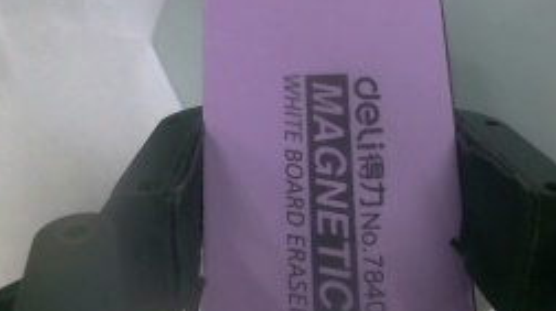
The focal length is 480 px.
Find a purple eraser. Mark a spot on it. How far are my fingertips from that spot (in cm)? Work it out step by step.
Where the fingertips would meet: pixel (321, 142), depth ≈ 11.2 cm
Purple eraser: pixel (338, 294), depth ≈ 7.9 cm
Ahead = object depth − fingertip depth = 7.9 − 11.2 = -3.3 cm
Right of the fingertips ≈ 0.0 cm
Down from the fingertips ≈ 2.3 cm
Straight-line distance = √(ahead² + right² + down²) = √((-3.3)² + 0.0² + 2.3²) = 4.0 cm
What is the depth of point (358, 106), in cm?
8.2
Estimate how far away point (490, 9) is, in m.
0.128
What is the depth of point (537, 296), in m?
0.069
